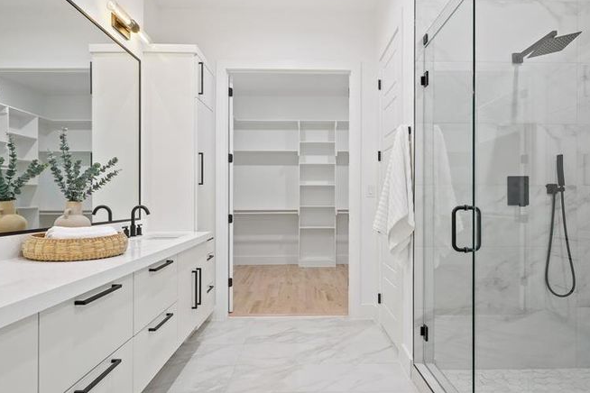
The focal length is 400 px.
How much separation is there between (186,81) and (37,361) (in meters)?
2.59

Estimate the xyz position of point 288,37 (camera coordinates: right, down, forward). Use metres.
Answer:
(-0.05, -1.45, 3.77)

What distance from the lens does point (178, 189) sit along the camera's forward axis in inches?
129

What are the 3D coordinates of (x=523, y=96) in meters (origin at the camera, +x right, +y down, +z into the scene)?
(0.82, -0.36, 1.44)

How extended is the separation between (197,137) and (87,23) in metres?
1.11

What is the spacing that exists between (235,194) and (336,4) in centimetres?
370

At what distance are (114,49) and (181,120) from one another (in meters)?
0.71

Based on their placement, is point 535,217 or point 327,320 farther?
point 327,320

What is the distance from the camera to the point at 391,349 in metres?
2.86

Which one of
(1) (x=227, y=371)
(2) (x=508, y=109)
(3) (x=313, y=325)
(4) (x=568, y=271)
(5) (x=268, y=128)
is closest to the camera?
(4) (x=568, y=271)

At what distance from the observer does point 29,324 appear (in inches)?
41.7

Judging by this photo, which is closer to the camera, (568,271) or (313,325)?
(568,271)

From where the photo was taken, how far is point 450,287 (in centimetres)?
199

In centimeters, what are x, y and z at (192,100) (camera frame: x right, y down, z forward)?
(-81, -76, 328)

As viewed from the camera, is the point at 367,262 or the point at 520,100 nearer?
the point at 520,100

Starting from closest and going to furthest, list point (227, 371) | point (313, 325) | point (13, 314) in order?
point (13, 314) < point (227, 371) < point (313, 325)

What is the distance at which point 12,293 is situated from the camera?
1.08 meters

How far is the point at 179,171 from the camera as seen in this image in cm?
328

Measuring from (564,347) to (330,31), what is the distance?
3245 mm

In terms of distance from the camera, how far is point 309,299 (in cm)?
430

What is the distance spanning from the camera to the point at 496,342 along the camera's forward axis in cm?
152

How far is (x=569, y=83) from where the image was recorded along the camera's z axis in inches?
49.8

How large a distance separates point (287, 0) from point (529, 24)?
8.51 ft
